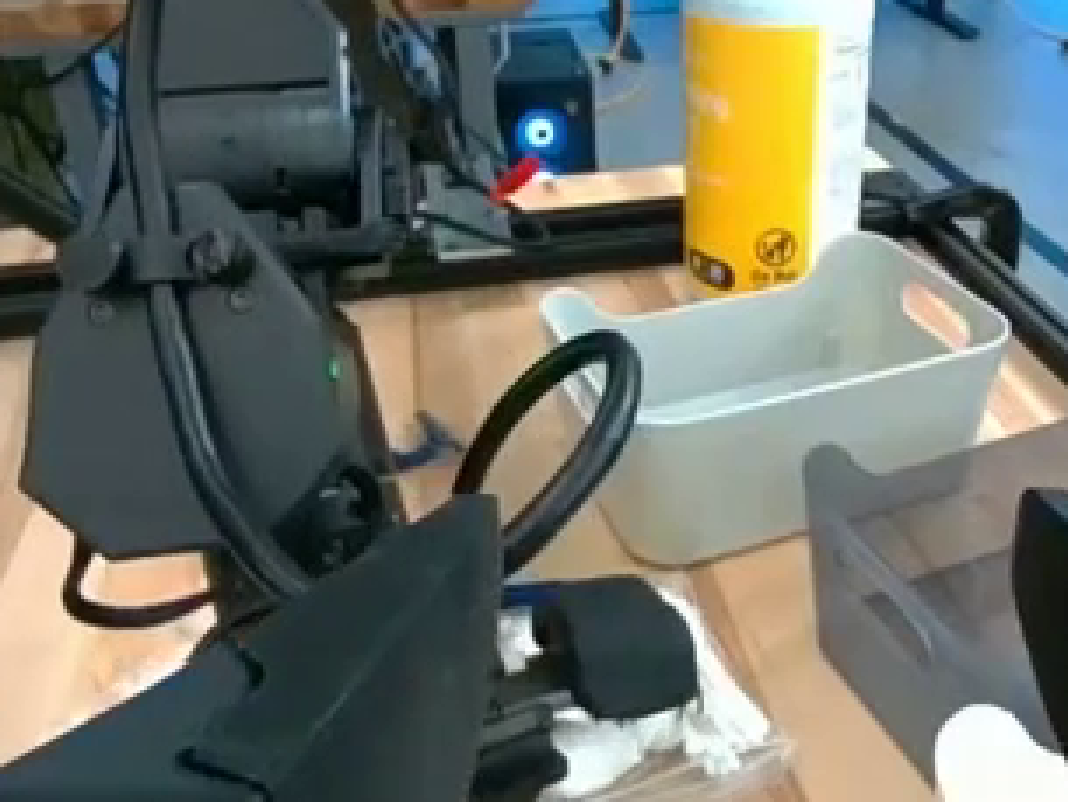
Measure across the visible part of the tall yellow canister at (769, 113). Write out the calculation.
True size ≈ 10.0 cm
Endpoints: (688, 113), (866, 113)
Size in pixels = 866 − 688 = 178 px
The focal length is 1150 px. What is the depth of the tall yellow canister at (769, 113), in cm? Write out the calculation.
Distance = focal length × true size ÷ size in pixels = 1150 × 10.0 ÷ 178 = 64.6 cm
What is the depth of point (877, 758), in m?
0.410
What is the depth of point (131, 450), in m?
0.226
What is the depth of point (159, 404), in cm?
22.9
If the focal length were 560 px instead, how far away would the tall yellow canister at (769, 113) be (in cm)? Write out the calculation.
Distance = focal length × true size ÷ size in pixels = 560 × 10.0 ÷ 178 = 31.5 cm
